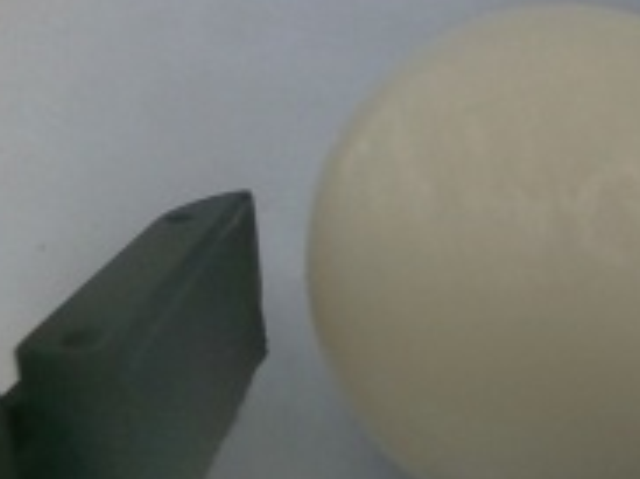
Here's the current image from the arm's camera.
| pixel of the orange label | Not in view |
| pixel of the ball | (561, 267) |
| point (99, 239) camera depth | 14.4 centimetres |
